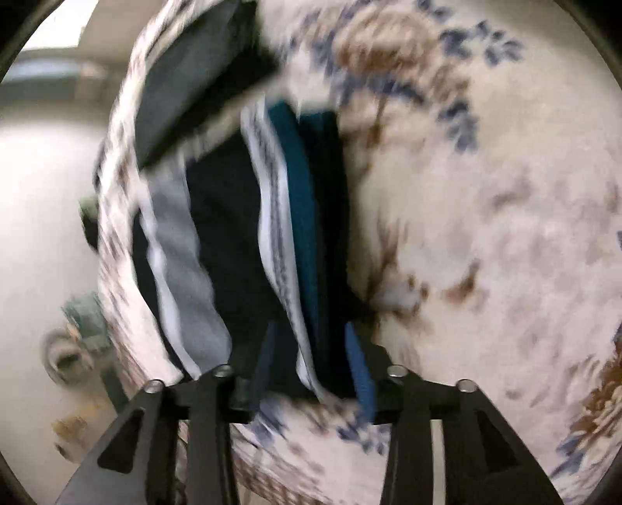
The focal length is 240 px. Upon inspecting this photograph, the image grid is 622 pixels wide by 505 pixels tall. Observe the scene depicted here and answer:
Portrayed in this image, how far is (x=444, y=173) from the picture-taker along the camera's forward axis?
0.483 feet

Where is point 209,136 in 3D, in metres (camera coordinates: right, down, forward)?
(-0.139, -0.172, 0.274)

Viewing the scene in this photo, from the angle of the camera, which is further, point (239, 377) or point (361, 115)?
point (361, 115)

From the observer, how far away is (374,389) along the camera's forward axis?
0.068m

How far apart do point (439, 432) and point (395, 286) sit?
0.546ft

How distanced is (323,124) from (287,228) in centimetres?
9.9

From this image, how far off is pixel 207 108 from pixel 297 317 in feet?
0.961

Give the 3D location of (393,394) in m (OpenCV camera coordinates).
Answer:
(0.026, 0.042, 0.064)

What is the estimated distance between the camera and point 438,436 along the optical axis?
0.170 meters

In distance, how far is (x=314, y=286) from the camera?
0.517 feet

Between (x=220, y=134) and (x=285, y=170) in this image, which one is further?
(x=220, y=134)

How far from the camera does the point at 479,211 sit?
5.41 inches

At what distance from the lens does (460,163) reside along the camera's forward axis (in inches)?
5.48

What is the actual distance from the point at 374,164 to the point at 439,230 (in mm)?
73

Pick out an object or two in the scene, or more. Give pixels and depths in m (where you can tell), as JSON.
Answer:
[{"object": "teal strip", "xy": [299, 202], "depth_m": 0.156}, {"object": "floral tablecloth", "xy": [486, 233], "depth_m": 0.137}, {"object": "folded dark navy garment", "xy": [226, 218]}]

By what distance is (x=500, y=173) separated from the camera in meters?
0.123

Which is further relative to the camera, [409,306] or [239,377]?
[409,306]

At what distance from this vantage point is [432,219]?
0.158 meters
